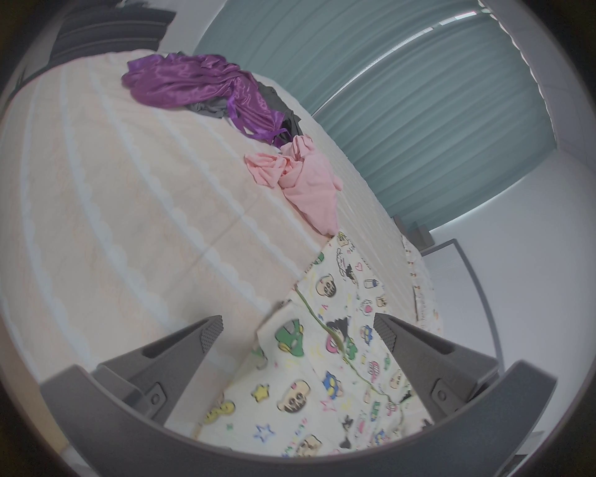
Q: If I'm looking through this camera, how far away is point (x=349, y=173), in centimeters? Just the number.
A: 81.4
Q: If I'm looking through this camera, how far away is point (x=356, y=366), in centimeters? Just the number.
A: 22.6
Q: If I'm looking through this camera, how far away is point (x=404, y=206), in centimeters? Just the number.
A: 145.2
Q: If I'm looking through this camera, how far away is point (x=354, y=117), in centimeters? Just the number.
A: 110.9
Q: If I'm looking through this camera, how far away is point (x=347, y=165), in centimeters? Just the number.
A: 90.9
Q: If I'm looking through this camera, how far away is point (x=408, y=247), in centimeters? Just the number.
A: 101.6
